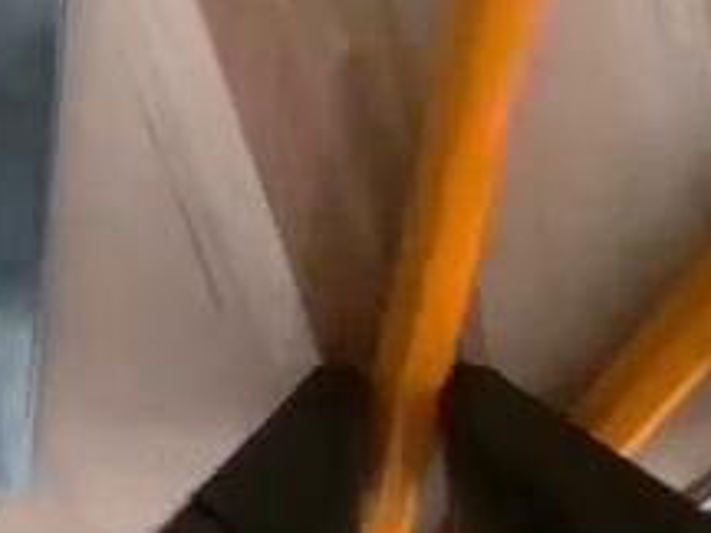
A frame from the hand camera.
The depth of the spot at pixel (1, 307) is ten centimetres.
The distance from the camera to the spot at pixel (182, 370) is ten centimetres.
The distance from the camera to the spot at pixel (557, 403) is ten centimetres.
